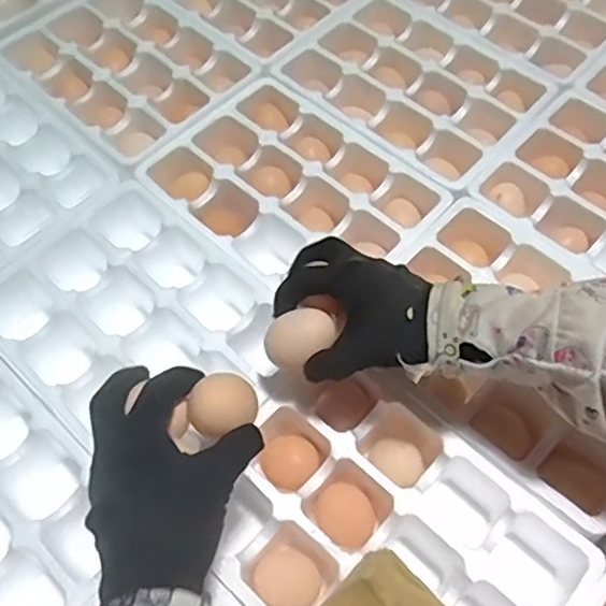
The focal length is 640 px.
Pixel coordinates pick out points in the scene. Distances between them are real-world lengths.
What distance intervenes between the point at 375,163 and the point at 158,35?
0.32 metres

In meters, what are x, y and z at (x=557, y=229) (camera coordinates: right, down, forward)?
(0.235, -0.068, 0.589)

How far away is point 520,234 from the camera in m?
0.55

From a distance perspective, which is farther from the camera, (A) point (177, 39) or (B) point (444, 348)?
(A) point (177, 39)

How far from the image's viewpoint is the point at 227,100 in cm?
64.1

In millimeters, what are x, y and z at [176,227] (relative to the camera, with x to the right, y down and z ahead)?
(-111, -67, 560)

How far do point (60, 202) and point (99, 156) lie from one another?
0.06 metres

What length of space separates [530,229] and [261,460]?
0.980 ft

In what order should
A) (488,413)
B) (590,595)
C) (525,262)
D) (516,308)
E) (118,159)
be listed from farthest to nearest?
(118,159), (525,262), (488,413), (590,595), (516,308)

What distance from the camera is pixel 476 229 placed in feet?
1.95

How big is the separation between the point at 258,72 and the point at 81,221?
25.4 centimetres

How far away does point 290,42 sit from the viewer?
2.303ft

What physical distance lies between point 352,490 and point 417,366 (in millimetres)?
134

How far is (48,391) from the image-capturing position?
481mm

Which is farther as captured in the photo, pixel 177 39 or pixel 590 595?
pixel 177 39

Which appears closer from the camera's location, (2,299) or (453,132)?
(2,299)

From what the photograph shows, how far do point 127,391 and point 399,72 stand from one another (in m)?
0.47

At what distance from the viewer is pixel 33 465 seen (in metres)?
0.46

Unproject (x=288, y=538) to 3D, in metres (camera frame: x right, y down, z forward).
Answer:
(-0.011, 0.175, 0.471)

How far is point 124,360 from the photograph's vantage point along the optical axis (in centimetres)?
49.6

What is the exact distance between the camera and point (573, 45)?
2.215 ft

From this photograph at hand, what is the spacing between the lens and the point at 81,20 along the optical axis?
0.71 m

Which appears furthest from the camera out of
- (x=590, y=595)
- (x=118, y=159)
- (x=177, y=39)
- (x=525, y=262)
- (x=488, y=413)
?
(x=177, y=39)
